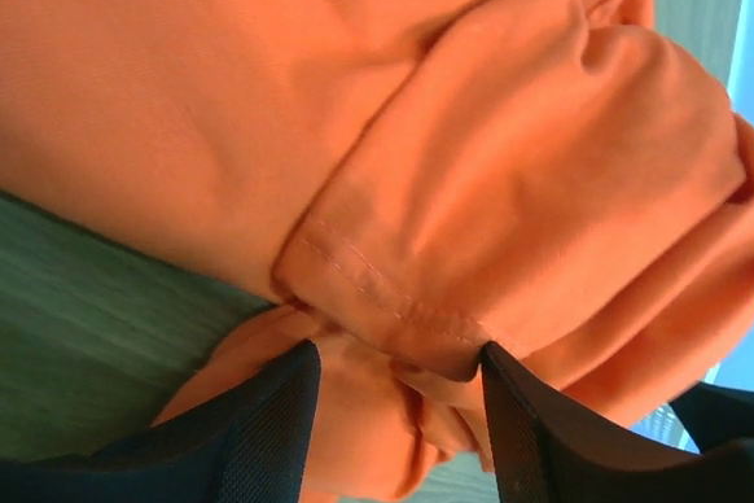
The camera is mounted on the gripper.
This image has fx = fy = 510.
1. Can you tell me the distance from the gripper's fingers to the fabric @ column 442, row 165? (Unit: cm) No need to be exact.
Approximately 5 cm.
